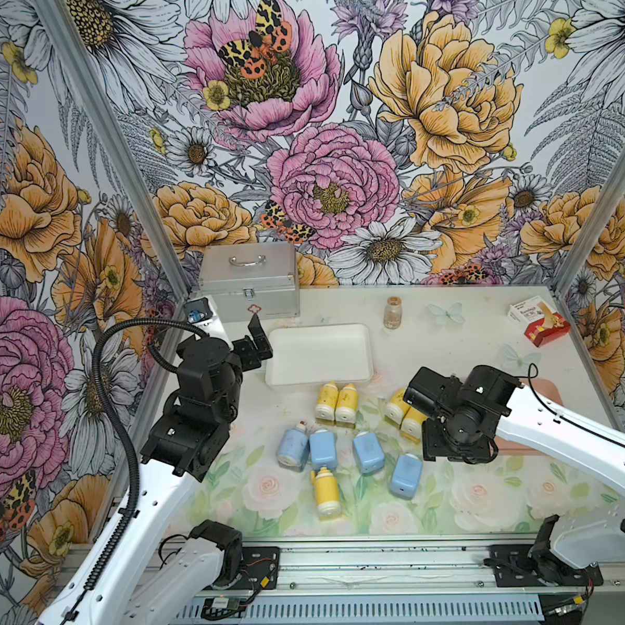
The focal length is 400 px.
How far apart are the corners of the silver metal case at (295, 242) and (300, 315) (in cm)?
21.3
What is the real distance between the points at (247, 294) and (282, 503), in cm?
53.4
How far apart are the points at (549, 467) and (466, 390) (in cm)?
51.4
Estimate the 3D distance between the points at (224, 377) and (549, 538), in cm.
58.8
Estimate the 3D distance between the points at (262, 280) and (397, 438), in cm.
54.0
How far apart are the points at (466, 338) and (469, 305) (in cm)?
12.7
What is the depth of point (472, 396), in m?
0.510
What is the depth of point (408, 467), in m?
0.809
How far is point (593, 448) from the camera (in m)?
0.449
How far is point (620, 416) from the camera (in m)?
1.014
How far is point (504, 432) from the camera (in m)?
0.504
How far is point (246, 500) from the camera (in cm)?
83.7
